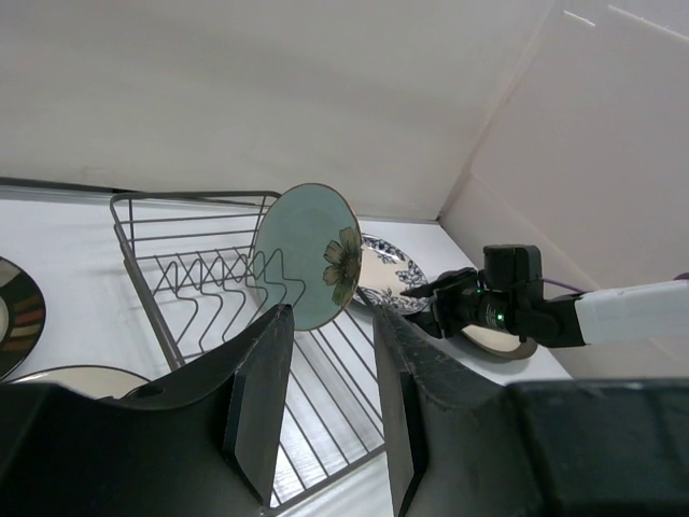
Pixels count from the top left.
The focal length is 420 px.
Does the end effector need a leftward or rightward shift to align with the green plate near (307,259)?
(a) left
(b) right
(a)
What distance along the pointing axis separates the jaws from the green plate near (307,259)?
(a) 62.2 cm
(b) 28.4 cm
(b)
